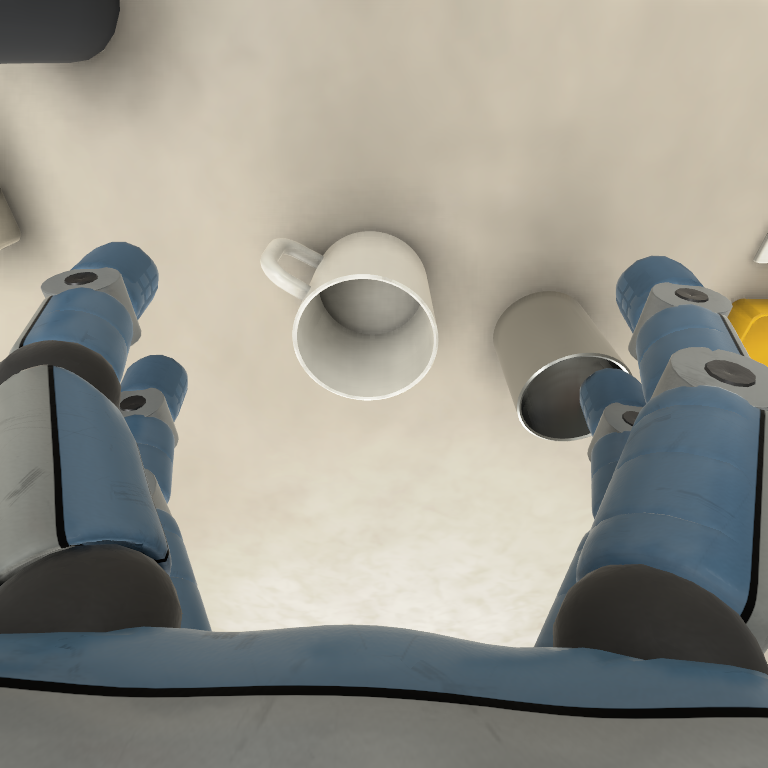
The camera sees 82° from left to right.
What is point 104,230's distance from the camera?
0.340 meters

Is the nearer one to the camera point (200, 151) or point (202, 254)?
point (200, 151)

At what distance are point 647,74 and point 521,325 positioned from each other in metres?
0.173

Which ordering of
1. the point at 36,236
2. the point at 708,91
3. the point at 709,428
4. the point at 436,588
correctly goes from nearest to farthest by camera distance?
the point at 709,428
the point at 708,91
the point at 36,236
the point at 436,588

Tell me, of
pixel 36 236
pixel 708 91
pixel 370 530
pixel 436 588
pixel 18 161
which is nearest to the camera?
pixel 708 91

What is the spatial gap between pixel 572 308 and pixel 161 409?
308 mm

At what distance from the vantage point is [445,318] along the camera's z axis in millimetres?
379

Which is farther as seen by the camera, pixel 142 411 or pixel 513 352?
pixel 513 352

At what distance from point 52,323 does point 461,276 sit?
1.019ft

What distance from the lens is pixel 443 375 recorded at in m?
0.415

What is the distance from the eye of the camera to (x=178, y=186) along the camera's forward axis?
1.050 feet

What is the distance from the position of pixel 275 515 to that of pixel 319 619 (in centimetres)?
26.9

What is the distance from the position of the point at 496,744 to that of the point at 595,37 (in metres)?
0.353

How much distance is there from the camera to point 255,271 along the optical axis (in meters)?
0.358

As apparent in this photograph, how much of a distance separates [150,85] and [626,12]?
0.296 metres

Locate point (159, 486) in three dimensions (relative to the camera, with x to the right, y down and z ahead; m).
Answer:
(-0.054, 0.025, 0.106)

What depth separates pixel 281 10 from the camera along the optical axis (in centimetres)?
26.0

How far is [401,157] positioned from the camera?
30.6cm

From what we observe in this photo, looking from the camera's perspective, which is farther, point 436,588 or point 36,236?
point 436,588

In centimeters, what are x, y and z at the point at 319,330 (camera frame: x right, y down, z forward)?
(-5.0, -4.2, 34.2)

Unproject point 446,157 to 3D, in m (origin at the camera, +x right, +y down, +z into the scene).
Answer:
(0.044, -0.158, 0.305)

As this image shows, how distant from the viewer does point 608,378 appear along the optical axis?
13.6 centimetres

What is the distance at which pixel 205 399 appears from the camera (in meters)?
0.439
